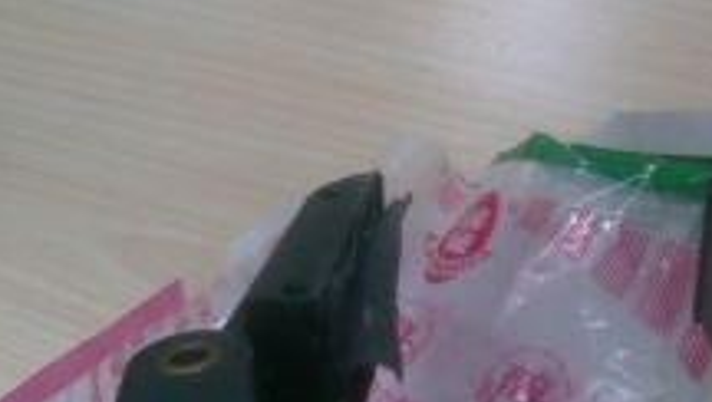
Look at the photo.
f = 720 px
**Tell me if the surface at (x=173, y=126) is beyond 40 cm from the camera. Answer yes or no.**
No.

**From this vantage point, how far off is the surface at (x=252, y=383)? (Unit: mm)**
67 mm.

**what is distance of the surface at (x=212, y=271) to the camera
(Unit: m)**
0.242 m.

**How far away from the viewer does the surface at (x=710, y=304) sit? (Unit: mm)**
97 mm.

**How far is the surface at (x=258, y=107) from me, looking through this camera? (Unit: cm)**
29.2 cm.

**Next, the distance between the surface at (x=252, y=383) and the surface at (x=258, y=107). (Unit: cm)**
23.3 cm.

